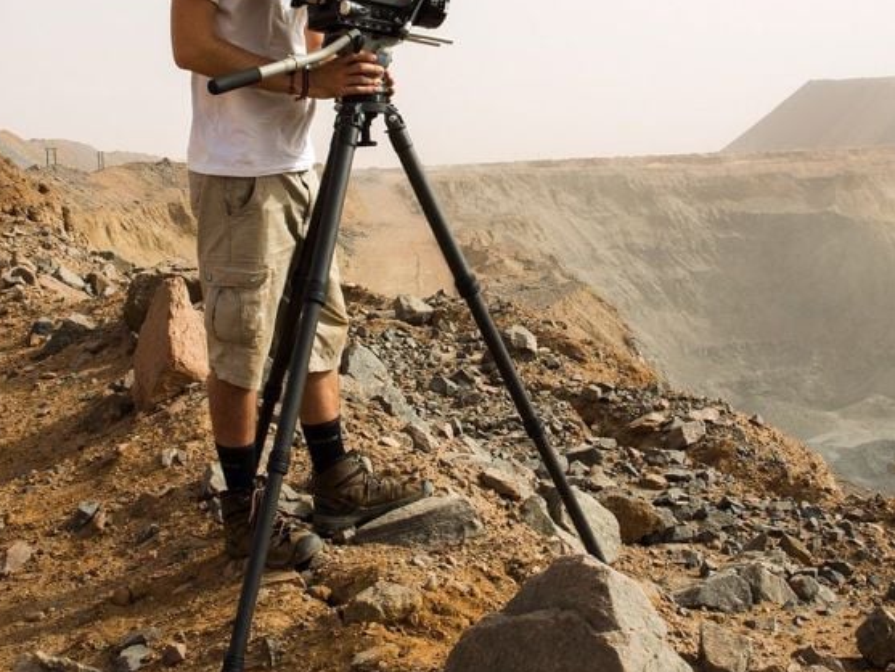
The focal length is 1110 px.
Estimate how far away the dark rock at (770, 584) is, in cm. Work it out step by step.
Opposite edges: (757, 562), (780, 606)
Real size: about 19.1 cm
Size in pixels = sqrt((780 - 757)^2 + (606 - 562)^2) = 50 px
Depth = focal length * real size / size in pixels = 1110 * 19.1 / 50 = 424.0 cm
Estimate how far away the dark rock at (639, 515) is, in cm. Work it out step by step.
Opposite edges: (603, 498), (665, 539)
Real size: about 33.6 cm
Size in pixels = sqrt((665 - 603)^2 + (539 - 498)^2) = 74 px
Depth = focal length * real size / size in pixels = 1110 * 33.6 / 74 = 504.0 cm
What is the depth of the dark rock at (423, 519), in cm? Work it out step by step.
Opposite edges: (350, 542), (477, 513)
Real size: about 39.2 cm
Size in pixels = sqrt((477 - 350)^2 + (542 - 513)^2) = 130 px
Depth = focal length * real size / size in pixels = 1110 * 39.2 / 130 = 334.7 cm
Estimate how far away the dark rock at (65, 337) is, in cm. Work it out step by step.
Opposite edges: (41, 353), (97, 325)
Real size: about 35.2 cm
Size in pixels = sqrt((97 - 41)^2 + (353 - 325)^2) = 63 px
Depth = focal length * real size / size in pixels = 1110 * 35.2 / 63 = 620.2 cm
